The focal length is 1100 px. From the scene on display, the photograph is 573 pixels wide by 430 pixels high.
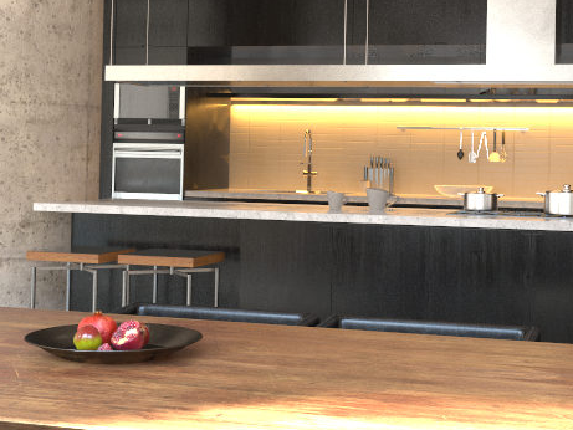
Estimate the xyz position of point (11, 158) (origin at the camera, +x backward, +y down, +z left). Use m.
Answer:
(-6.76, -0.35, 1.66)

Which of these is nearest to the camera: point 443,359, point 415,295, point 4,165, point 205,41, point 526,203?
point 443,359

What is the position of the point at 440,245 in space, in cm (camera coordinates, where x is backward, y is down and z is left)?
(-590, 16, -83)

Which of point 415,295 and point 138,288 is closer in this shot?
point 415,295

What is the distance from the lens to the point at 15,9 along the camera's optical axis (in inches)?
264

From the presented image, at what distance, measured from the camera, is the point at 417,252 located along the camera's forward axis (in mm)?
5943

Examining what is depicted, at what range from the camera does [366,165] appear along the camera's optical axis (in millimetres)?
9894

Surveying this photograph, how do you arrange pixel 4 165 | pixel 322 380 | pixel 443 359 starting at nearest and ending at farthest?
pixel 322 380 → pixel 443 359 → pixel 4 165

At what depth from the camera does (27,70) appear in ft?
22.2

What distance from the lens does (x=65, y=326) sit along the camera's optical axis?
2.96m

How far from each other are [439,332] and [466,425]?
146 centimetres

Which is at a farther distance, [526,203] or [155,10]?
[155,10]

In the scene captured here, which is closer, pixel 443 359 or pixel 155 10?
pixel 443 359

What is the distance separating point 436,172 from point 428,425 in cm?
769

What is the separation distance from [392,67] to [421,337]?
326 centimetres

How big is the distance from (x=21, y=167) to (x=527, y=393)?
4919 millimetres

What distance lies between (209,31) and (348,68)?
10.6ft

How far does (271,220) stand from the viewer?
623 centimetres

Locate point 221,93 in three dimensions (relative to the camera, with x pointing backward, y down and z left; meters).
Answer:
(-9.88, -1.09, 0.58)

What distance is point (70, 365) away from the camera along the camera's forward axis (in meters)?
2.65

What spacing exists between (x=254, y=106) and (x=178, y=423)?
27.0ft

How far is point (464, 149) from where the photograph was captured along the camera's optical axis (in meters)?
9.60

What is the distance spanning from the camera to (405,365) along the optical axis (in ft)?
8.86
